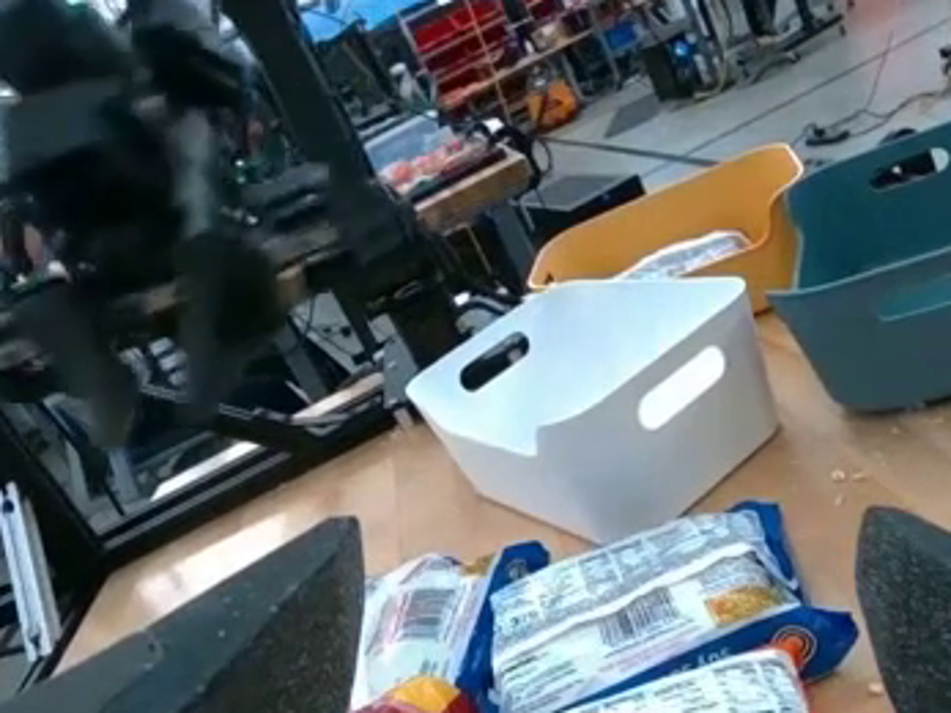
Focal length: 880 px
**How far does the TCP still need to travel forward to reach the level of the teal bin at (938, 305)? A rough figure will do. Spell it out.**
Two hundred ninety-one millimetres.

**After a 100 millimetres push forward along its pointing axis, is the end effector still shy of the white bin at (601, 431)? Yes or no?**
Yes.

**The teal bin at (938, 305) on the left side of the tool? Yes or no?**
No.

